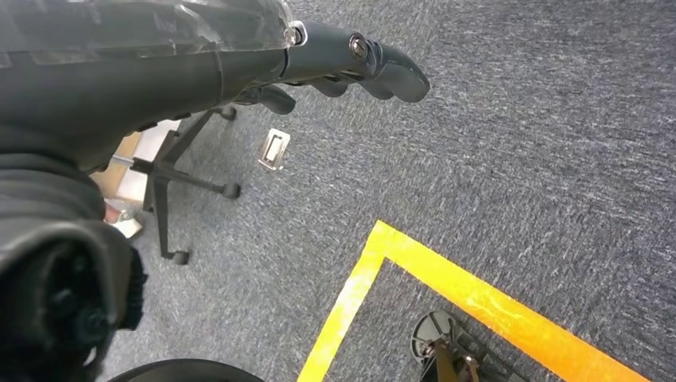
whats closer to the camera pixel <429, 216> or the small silver floor box at <274, 148>
Return JSON. Answer: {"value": "pixel <429, 216>"}
What depth does the camera see pixel <362, 214> at? In cm, please. No need to be exact. Return JSON. Answer: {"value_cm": 67}
What's the length of the vector from pixel <505, 103> to the small silver floor box at <274, 148>? In cm, please. No need to be exact. Return JSON. Answer: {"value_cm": 55}
How far away from the viewer does pixel <423, 169> sit? In cm, please. No need to be exact. Return JSON. Answer: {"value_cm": 60}
Between pixel <505, 103> and pixel <370, 209>, what's closest to the camera? Return JSON. Answer: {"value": "pixel <505, 103>"}
What is the distance between pixel <429, 216> and pixel <370, 209>, measured point to point? In cm, please. No need to be exact. Return JSON. Answer: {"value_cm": 12}
